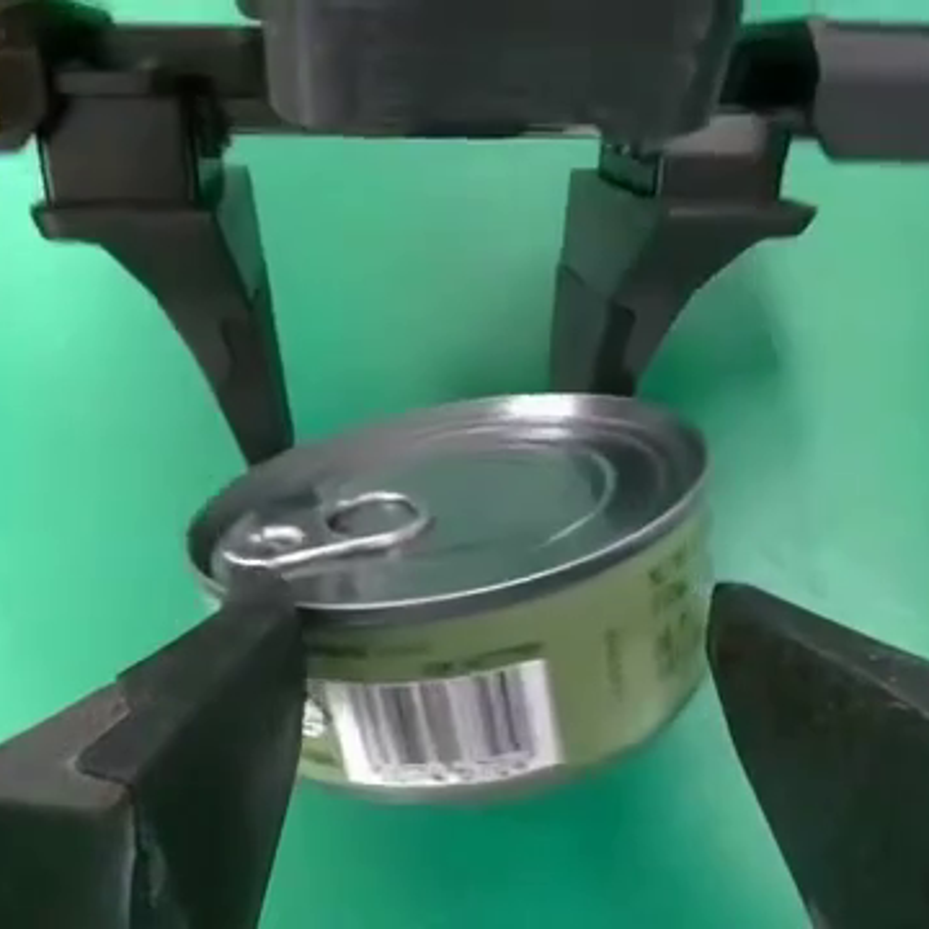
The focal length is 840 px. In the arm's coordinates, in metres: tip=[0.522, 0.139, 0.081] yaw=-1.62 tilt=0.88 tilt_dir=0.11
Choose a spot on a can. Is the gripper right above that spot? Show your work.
Can: pixel (504, 543)
Going straight down, the gripper lands at: (515, 609)
Gap right in the picture ≈ 0.000 m
Gap up in the picture ≈ 0.007 m
Picture right, in the arm's axes = (cos(yaw), sin(yaw)) = (cos(-1.62), sin(-1.62)) = (-0.049, -0.999)
Picture up, in the arm's axes = (-sin(yaw), cos(yaw)) = (0.999, -0.049)
Move = gap right × picture right + gap up × picture up = 0.000 × (-0.049, -0.999) + 0.007 × (0.999, -0.049) = (0.007, 0.000) m
Target = tip + move = (0.522, 0.139) + (0.007, 0.000) = (0.529, 0.139) m
Distance to move = √(0.007² + 0.000²) = 0.007 m
Lined up (within 0.02 m)? 0.007 < 0.02, so yes
